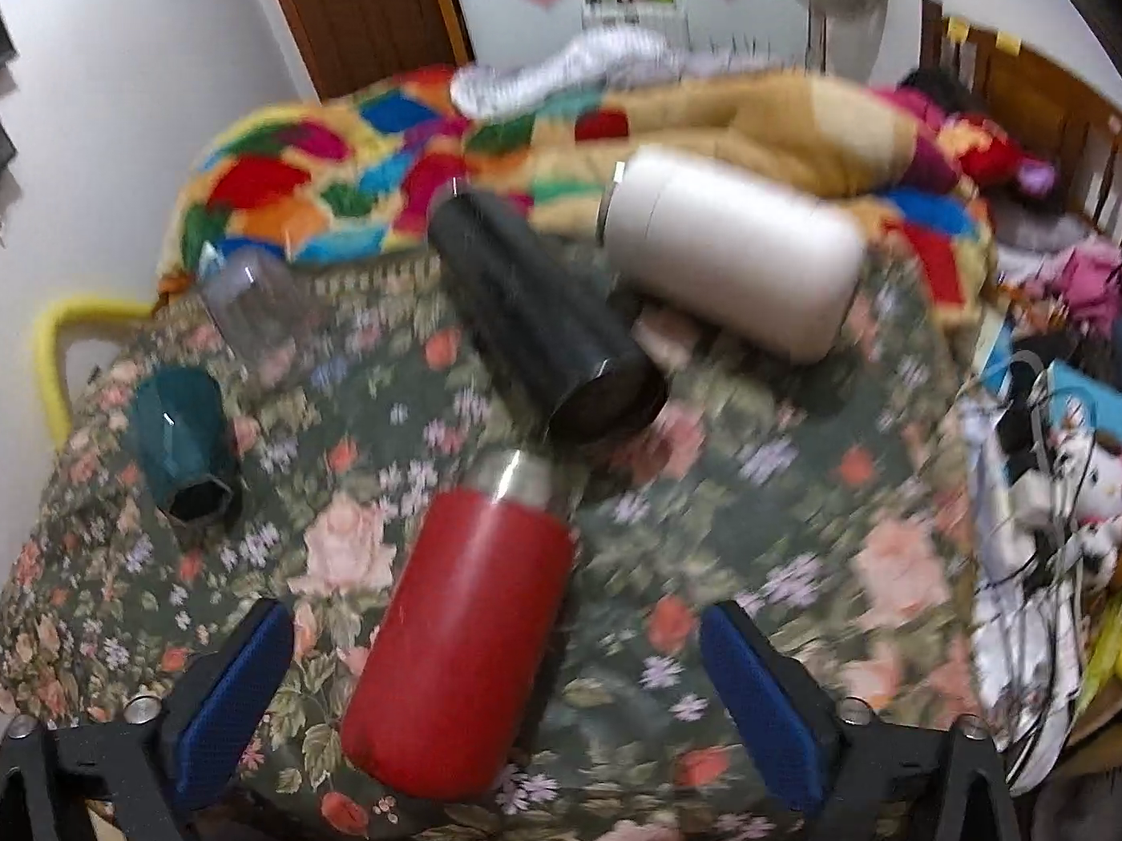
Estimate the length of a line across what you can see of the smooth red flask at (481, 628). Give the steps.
True size ≈ 5.6 cm
Opposite edges: (393, 593), (544, 654)
Apparent size = √((544 − 393)² + (654 − 593)²) = 163 px
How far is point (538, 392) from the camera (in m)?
0.202
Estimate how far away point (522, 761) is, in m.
0.171
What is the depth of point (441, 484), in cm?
24.3
